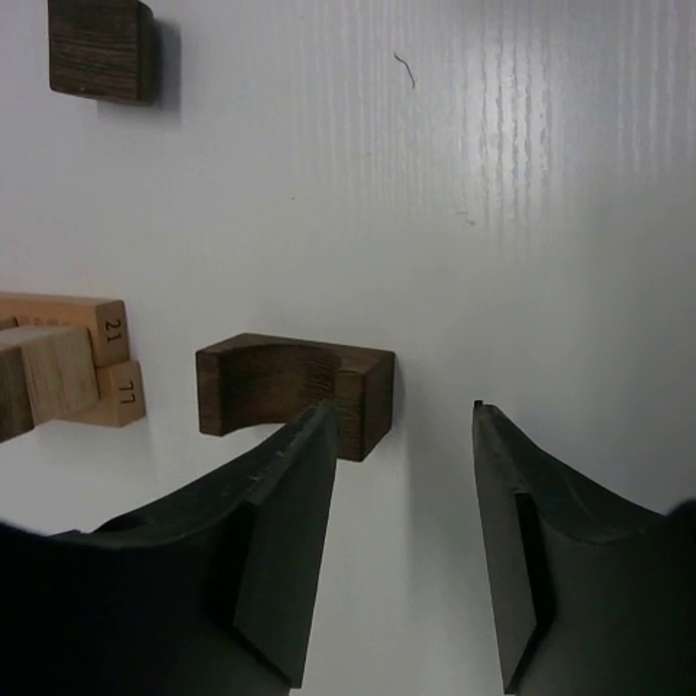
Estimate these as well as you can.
the tower sideways correction:
left by 125 millimeters
L/R of the plain dark block at (100,48) w.r.t. gripper:
left
lateral correction for the notched dark block at (295,389):
left
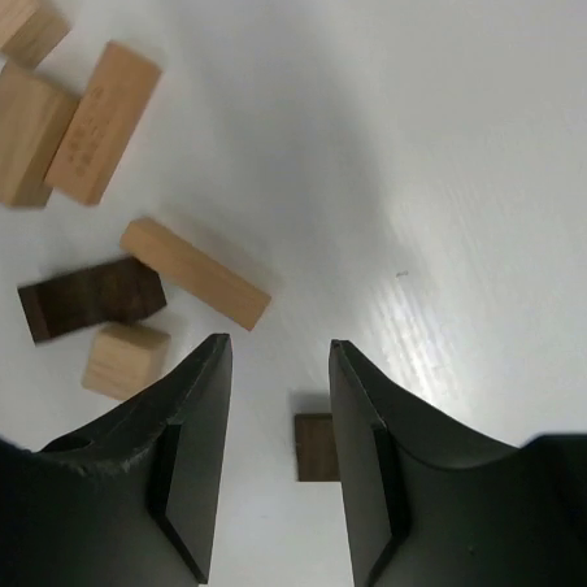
the dark cube at (316,447) sideways correction:
right by 18 millimeters
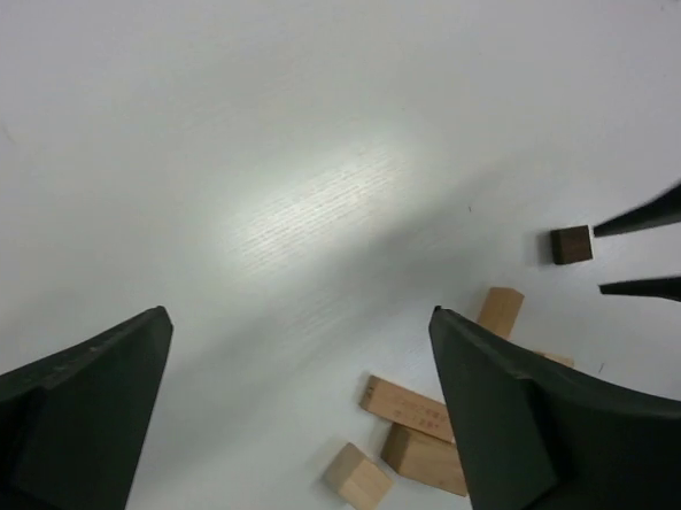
the tan cube at (358,478) sideways correction:
right by 34 millimeters
